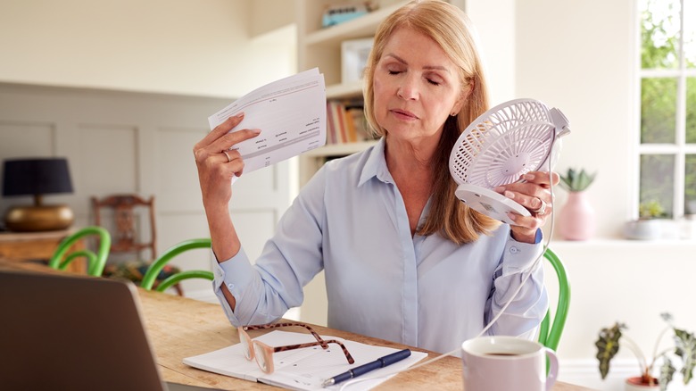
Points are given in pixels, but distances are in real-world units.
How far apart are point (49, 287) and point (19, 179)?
14.4 ft

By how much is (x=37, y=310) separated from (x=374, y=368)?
52cm

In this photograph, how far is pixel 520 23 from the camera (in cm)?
315

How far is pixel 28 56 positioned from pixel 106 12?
70cm

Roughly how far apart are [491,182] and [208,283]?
5.11m

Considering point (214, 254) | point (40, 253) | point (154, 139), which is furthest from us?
point (154, 139)

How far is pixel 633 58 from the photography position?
325 centimetres

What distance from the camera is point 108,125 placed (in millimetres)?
5238

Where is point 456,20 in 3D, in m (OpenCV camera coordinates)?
(0.23, -0.37, 1.31)

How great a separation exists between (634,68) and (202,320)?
9.08 feet

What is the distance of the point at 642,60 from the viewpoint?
3.32m

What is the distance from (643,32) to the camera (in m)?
3.30

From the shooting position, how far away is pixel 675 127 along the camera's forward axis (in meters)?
3.33

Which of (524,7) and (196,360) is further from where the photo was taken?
(524,7)

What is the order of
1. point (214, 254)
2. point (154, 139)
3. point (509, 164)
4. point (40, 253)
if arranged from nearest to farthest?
point (509, 164), point (214, 254), point (40, 253), point (154, 139)

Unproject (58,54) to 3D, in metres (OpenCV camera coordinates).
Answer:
(-2.19, -1.07, 4.70)

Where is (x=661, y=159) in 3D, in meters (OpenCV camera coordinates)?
(1.68, -0.19, 3.34)

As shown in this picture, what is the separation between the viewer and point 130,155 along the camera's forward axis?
17.7 feet

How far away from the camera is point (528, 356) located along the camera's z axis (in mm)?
718

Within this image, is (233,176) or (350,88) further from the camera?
(350,88)

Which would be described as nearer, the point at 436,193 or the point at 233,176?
the point at 233,176

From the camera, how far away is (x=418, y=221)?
1.42 meters

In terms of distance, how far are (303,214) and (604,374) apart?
6.86 ft
